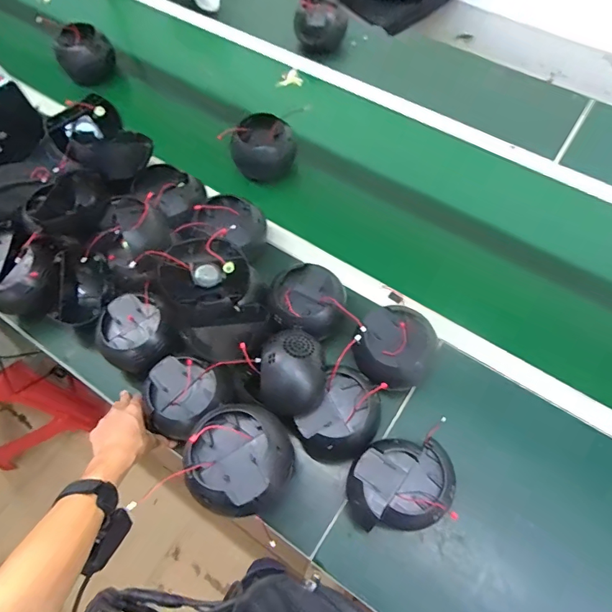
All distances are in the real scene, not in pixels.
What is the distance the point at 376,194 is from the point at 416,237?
0.182m

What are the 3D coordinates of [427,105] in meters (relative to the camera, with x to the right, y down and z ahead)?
(0.324, -0.535, 1.170)

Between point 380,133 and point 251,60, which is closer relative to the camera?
point 380,133

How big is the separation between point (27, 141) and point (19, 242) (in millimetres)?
289

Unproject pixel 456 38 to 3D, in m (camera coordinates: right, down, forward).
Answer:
(0.134, -0.237, 0.391)

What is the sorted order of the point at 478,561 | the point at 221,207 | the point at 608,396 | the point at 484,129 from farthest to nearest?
the point at 484,129 > the point at 608,396 > the point at 221,207 > the point at 478,561

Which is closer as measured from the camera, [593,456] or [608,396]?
[593,456]

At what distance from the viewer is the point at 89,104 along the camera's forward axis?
818mm

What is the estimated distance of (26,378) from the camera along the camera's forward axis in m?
1.162

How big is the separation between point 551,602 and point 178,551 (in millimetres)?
1006

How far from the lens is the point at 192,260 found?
0.674 m

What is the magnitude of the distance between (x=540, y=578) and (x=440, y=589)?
138mm

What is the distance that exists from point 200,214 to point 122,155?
16.9 cm

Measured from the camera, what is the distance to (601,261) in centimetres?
106.3

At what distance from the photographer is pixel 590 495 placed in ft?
2.009

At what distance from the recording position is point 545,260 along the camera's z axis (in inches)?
45.09

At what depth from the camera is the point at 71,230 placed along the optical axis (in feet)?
2.505

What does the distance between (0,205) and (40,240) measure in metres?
0.171

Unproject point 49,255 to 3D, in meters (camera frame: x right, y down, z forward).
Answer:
(-0.442, -0.087, 0.764)

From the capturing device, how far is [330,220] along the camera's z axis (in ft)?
4.242

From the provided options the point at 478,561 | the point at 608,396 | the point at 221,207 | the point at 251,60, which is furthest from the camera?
the point at 251,60

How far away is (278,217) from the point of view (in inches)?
50.77

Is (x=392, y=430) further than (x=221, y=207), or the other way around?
(x=221, y=207)
